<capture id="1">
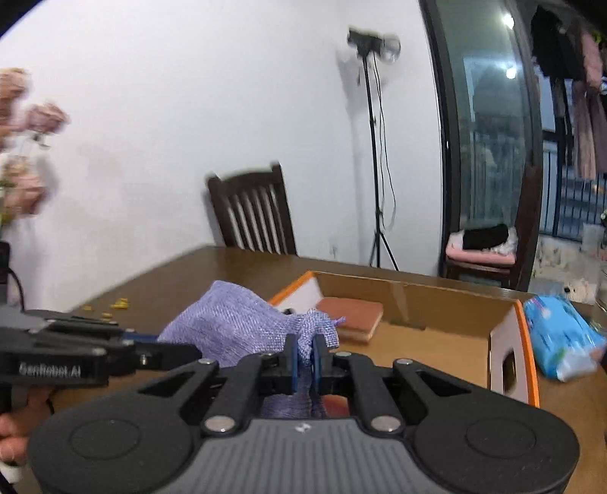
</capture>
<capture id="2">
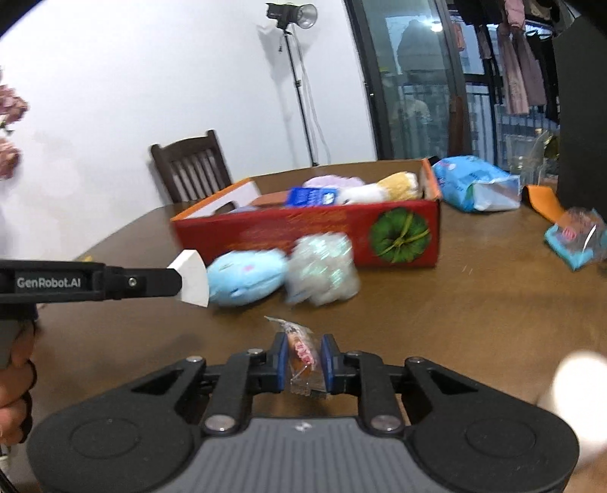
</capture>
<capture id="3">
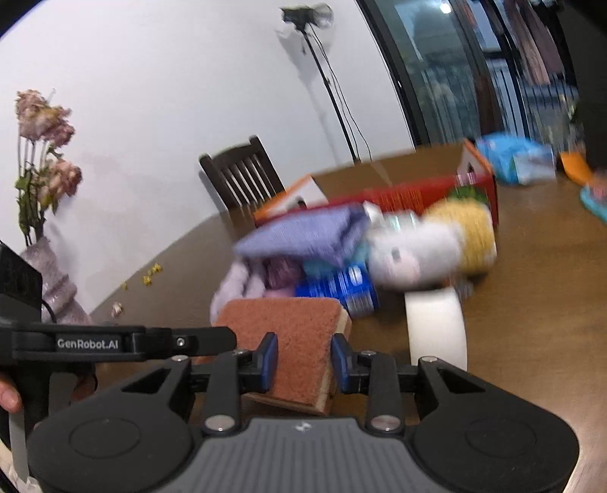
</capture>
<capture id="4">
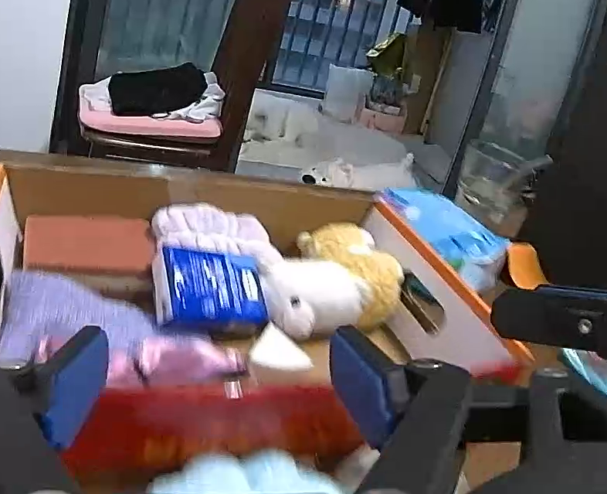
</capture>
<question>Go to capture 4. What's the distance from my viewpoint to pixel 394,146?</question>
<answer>3.447 m.</answer>
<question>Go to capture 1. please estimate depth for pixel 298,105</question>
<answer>1.241 m.</answer>
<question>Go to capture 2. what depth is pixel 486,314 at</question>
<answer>0.191 m.</answer>
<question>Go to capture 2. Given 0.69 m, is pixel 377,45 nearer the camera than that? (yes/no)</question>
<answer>No.</answer>
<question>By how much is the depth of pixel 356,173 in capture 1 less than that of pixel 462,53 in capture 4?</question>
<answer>1.591 m.</answer>
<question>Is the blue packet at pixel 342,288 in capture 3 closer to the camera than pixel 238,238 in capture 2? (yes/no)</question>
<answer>Yes.</answer>
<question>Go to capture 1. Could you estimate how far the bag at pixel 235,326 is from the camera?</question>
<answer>0.147 m.</answer>
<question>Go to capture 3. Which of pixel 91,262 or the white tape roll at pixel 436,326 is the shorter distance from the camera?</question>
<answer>The white tape roll at pixel 436,326.</answer>
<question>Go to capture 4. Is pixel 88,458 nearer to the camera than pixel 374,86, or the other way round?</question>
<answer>Pixel 88,458.</answer>
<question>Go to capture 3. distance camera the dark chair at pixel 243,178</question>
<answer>1.153 m.</answer>
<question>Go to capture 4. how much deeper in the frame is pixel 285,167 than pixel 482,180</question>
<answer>2.075 m.</answer>
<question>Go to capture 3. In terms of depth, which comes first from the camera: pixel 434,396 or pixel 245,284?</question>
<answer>Pixel 434,396.</answer>
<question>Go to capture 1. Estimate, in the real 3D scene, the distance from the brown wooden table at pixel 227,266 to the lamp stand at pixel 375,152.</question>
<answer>1.231 m.</answer>
